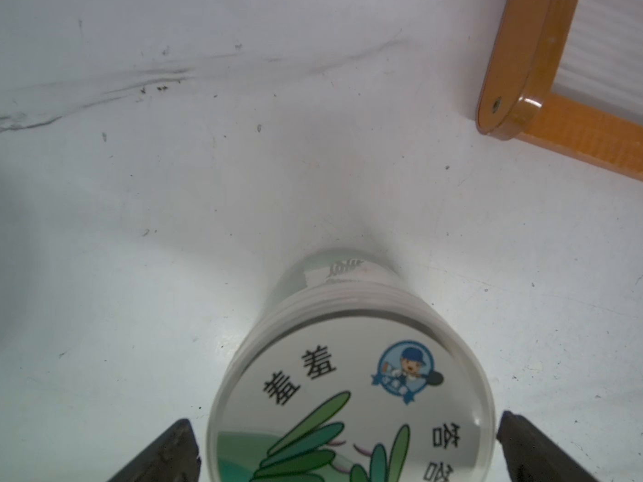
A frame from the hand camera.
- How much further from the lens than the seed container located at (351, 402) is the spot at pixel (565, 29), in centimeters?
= 3.4
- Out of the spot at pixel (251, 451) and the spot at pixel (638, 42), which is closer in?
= spot at pixel (251, 451)
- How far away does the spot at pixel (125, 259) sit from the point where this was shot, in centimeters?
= 16.0
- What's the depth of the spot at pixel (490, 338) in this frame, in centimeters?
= 16.8
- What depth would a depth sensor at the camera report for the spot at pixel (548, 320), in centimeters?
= 16.7
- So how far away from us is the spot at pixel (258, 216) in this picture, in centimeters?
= 15.7
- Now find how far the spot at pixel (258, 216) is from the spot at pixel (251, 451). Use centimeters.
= 9.9
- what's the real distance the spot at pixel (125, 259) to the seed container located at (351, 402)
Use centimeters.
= 13.5
